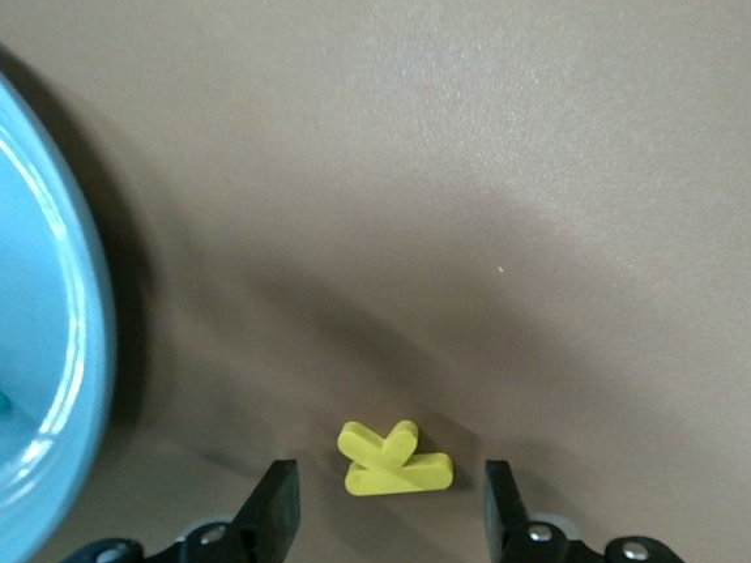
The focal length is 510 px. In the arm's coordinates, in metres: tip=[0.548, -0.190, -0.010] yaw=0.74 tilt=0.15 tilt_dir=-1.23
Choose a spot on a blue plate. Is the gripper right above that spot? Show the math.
Blue plate: pixel (52, 367)
Where the gripper would land: (390, 484)
Offset right in the picture: about -0.104 m
Offset up in the picture: about 0.042 m
Picture right, in the arm's axes = (cos(yaw), sin(yaw)) = (cos(0.74), sin(0.74)) = (0.738, 0.674)
Picture up, in the arm's axes = (-sin(yaw), cos(yaw)) = (-0.674, 0.738)
Move = offset right * picture right + offset up * picture up = -0.104 * (0.738, 0.674) + 0.042 * (-0.674, 0.738) = (-0.105, -0.039) m
Goal = tip + move = (0.548, -0.190) + (-0.105, -0.039) = (0.443, -0.229) m
Distance to move = sqrt((-0.105)^2 + (-0.039)^2) = 0.112 m
Lined up (within 0.02 m)? 0.112 >= 0.02, so no
